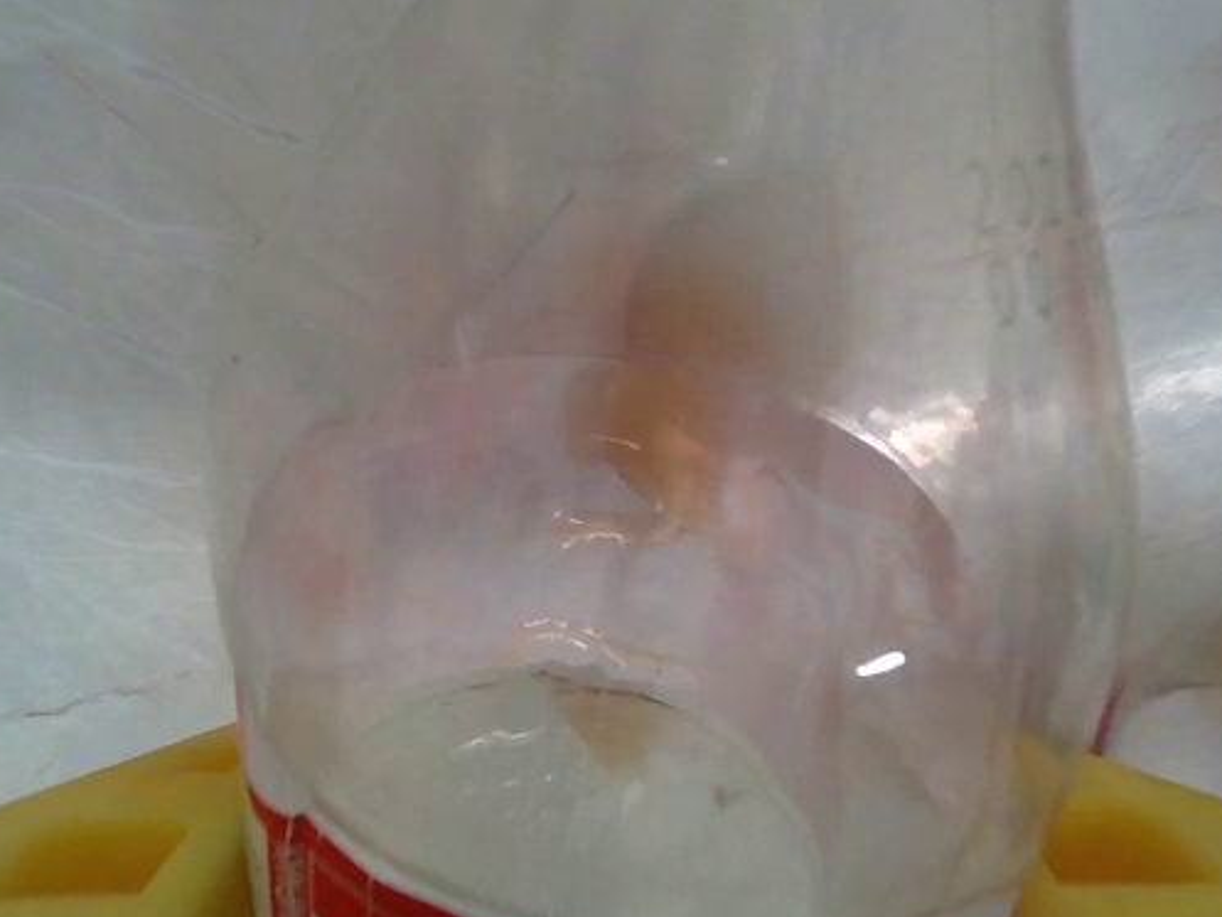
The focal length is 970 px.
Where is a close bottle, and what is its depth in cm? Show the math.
Position in the image: (674, 475)
Opposite edges: (217, 390), (1122, 390)
Apparent span = 1122 - 217 = 905 px
Physical span ~ 11.2 cm
Distance from the camera = focal length * physical span / apparent span = 970 * 11.2 / 905 = 12.0 cm
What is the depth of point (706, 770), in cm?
6.2
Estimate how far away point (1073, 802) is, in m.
0.07
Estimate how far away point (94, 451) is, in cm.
12.8
